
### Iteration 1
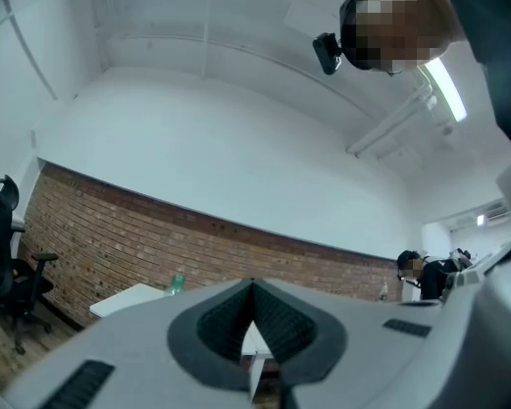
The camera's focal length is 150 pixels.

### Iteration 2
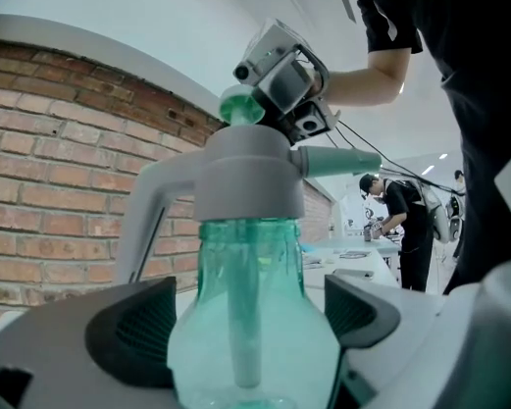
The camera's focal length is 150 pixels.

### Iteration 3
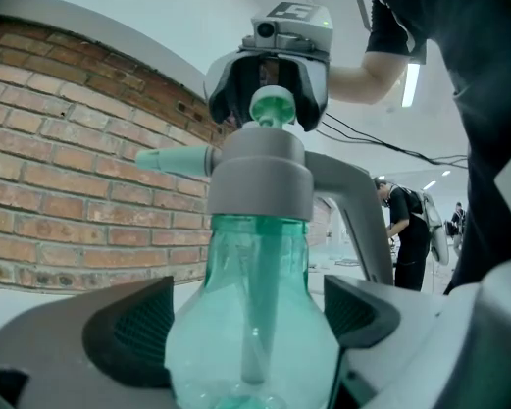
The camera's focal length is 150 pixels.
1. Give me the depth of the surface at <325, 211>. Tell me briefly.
Around 2.41 m.
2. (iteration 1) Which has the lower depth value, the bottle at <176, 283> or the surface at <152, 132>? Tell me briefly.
The nearer one is the bottle at <176, 283>.
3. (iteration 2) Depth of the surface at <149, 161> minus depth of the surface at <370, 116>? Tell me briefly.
About -1.81 m.
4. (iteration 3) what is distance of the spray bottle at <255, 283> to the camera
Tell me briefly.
The spray bottle at <255, 283> sits about 0.08 m away.
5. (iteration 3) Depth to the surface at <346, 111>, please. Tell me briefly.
The depth is 2.24 m.
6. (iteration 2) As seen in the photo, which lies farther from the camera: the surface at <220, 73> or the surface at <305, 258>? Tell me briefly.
The surface at <305, 258>, by depth.
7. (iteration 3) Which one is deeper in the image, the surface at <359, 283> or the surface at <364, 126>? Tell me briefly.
I think the surface at <364, 126>.
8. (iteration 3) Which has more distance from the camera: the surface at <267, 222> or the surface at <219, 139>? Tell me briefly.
The surface at <219, 139> lies farther out.
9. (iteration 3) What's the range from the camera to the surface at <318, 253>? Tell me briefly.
Roughly 1.15 m from the viewpoint.
